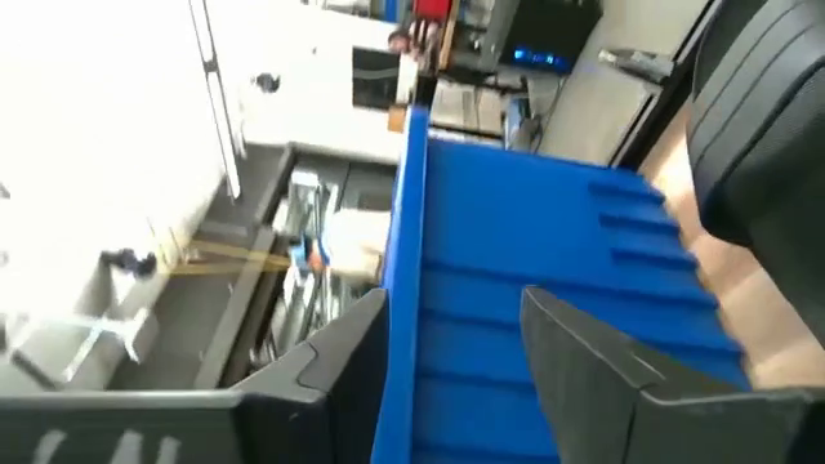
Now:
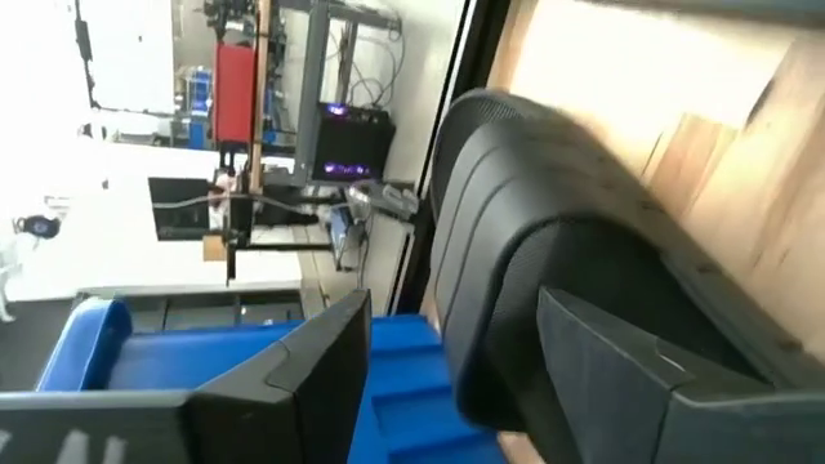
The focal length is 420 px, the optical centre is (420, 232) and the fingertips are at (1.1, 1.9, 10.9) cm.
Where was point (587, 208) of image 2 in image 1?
out of view
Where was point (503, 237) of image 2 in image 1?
[800, 68]
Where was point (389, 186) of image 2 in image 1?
[639, 52]
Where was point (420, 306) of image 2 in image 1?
[641, 165]
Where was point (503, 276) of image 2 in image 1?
[789, 103]
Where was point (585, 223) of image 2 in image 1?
out of view
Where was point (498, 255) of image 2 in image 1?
[790, 84]
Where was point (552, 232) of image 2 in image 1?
out of view
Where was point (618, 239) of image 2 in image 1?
out of view
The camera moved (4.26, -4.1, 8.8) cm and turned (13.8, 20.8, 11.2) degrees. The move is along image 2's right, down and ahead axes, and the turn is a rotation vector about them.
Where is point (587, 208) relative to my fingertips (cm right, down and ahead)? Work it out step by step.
Same point in image 1: out of view, so can't triangulate
Depth: about 10.7 cm
Right of the camera = (x - centre x) * depth / focal length = (587 - 420) * 10.7 / 420 = 4.3 cm
Down from the camera = (y - centre y) * depth / focal length = (208 - 232) * 10.7 / 420 = -0.6 cm
From the fingertips = (right, down, depth) - fingertips = (4.3, -0.6, 10.7) - (1.1, 1.9, 10.9) = (3.2, -2.5, -0.2) cm
Is that point where the fingertips would close? no
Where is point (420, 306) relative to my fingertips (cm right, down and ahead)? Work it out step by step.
Same point in image 1: (641, 165)
Lens distortion: small
Corrected for the turn = (641, 165) rotated by (-13.8, -20.8, -11.2) degrees = (464, 246)
Parallax in y = 246 - 306 = -60 px
Pixels from centre = 246 - 232 = 14 px
Depth = (focal length * move down - pixels from centre * move ahead) / parallax = (420 * (-4.1) - 14 * 8.8) / (-60) = (-1722 - 123.2) / (-60) = -1845.2 / (-60) = 30.8 cm
Right of the camera = (x - centre x) * depth / focal length = (420 - 420) * 30.8 / 420 = 0.0 cm
Down from the camera = (y - centre y) * depth / focal length = (306 - 232) * 30.8 / 420 = 5.4 cm
From the fingertips = (right, down, depth) - fingertips = (0.0, 5.4, 30.8) - (1.1, 1.9, 10.9) = (-1.1, 3.5, 19.9) cm
Is that point where the fingertips would close? no
